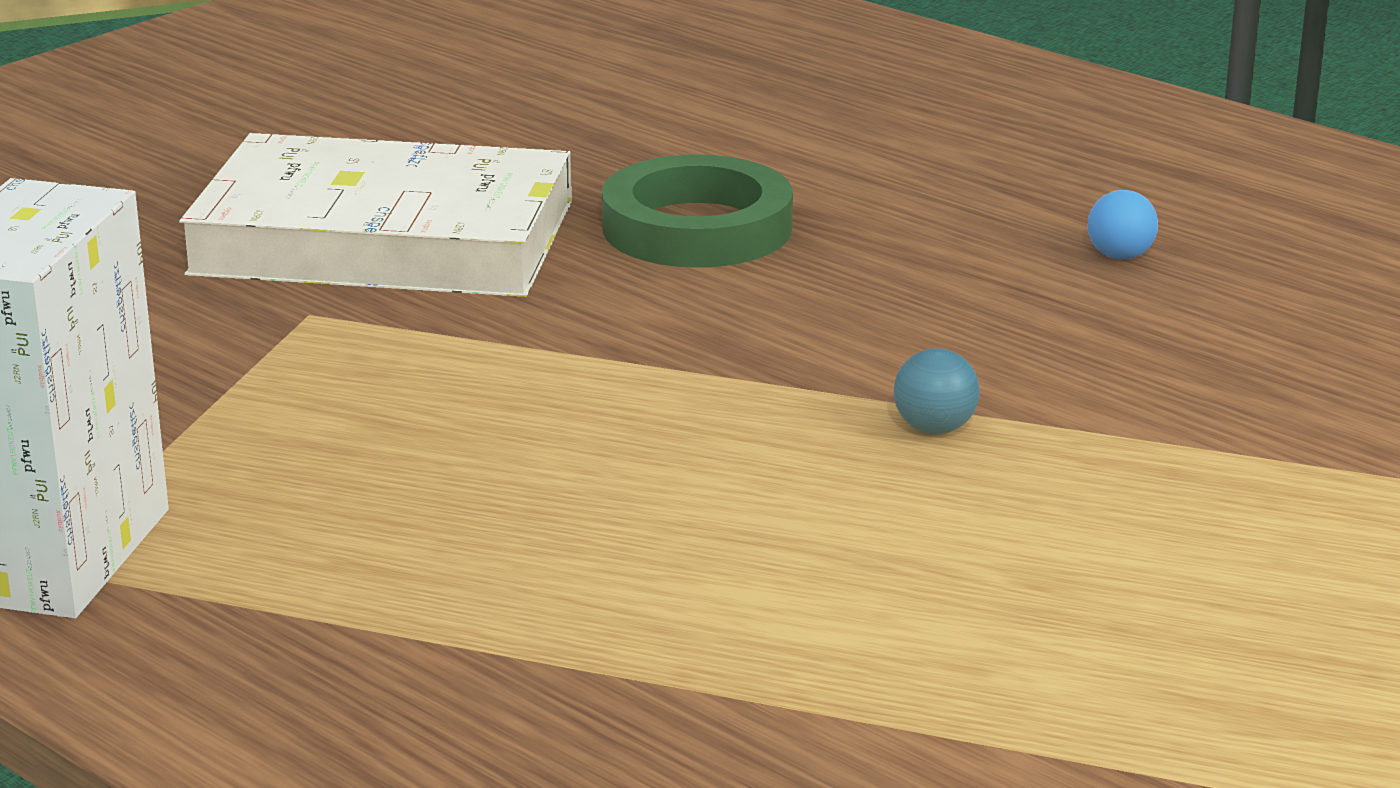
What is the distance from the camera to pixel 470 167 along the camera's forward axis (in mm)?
1529

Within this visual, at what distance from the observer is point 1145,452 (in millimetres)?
1290

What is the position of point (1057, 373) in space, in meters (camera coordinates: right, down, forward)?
(0.187, -0.011, 1.367)

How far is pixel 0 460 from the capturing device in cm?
112.1

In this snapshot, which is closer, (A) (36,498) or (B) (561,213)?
(A) (36,498)

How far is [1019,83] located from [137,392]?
76.2 centimetres

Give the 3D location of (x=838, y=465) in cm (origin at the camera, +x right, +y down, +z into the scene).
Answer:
(6.8, 3.5, 127.7)

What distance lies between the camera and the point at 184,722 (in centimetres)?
108.1

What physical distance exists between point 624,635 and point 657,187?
0.473 meters

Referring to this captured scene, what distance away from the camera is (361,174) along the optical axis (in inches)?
59.80

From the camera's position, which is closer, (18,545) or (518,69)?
(18,545)

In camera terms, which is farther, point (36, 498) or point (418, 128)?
point (418, 128)

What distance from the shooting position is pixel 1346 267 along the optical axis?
1.487 meters

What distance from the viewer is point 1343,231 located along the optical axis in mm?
1532

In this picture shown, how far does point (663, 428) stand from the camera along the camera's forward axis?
4.301ft

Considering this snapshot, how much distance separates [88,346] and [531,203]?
1.306 feet

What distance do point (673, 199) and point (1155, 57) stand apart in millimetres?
2368
